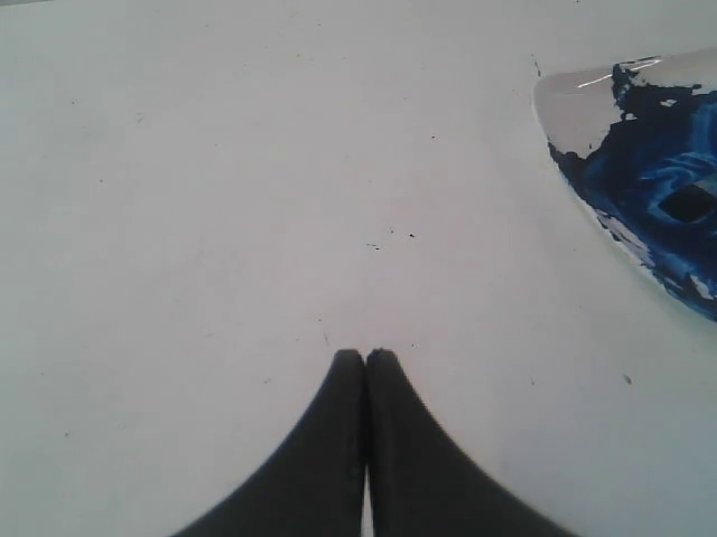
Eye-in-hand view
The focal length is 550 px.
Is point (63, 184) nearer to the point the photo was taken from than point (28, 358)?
No
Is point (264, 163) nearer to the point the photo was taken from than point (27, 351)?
No
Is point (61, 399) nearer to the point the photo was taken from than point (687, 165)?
Yes
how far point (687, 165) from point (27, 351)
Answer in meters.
0.391 metres
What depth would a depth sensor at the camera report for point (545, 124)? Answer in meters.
0.355 metres
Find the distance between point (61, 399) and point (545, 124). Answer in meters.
0.318 metres
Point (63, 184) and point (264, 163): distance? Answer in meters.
0.151 metres
